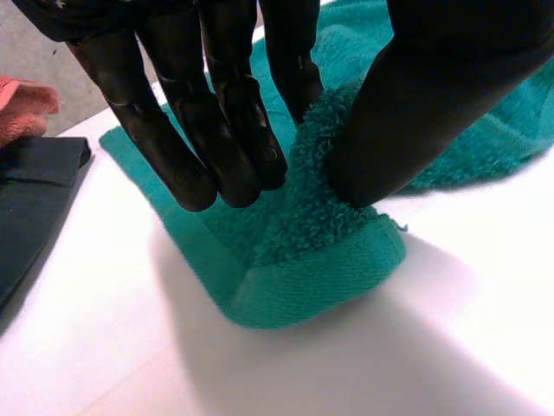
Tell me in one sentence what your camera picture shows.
A black robotic hand pinches part of a teal terry cloth towel over a white surface.

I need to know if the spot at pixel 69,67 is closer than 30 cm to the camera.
no

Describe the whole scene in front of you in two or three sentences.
My black, jointed hand is gripping a teal towel with a fuzzy texture and a flat woven border, which lies on a white surface. At the left edge are part of an orange-red cloth and a flat black item. A grey floor shows beyond the white surface at the upper left.

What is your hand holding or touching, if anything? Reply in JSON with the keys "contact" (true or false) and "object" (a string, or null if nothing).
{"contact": true, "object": "teal terry cloth towel"}

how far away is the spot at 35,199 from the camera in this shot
23.0 cm

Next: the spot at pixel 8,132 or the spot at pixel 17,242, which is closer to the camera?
the spot at pixel 17,242

